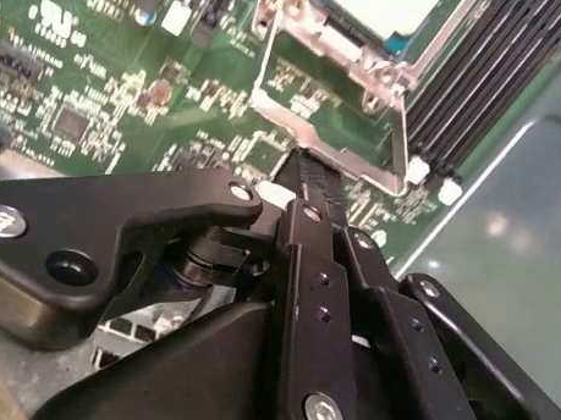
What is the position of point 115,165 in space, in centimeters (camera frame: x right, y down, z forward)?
(-6.9, -1.9, 20.4)

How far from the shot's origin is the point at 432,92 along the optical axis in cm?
20.4

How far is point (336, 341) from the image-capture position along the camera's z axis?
80 millimetres

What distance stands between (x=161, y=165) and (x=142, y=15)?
0.202 ft

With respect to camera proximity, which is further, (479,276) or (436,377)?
(479,276)

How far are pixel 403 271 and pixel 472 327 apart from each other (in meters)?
0.129

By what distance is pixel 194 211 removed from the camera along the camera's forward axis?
0.322 feet

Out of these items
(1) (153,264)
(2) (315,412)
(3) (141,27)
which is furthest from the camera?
(3) (141,27)

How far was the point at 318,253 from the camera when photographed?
0.353 feet

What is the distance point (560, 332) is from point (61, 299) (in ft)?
0.515

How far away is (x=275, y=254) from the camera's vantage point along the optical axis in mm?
111

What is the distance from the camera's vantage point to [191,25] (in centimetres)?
17.2

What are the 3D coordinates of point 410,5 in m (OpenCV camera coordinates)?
(0.049, -0.078, 0.181)

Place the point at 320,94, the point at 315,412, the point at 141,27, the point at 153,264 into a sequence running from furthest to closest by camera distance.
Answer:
the point at 320,94, the point at 141,27, the point at 153,264, the point at 315,412

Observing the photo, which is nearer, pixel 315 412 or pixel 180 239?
pixel 315 412

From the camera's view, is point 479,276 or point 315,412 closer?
point 315,412

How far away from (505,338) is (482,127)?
93 millimetres

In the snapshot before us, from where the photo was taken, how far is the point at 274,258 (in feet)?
0.359

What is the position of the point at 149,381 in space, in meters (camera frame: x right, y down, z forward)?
(-0.017, 0.022, 0.063)

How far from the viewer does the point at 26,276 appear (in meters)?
0.063

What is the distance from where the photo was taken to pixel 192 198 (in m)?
0.101

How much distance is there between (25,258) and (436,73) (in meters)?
0.182

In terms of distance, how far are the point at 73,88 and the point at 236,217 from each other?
0.387 ft
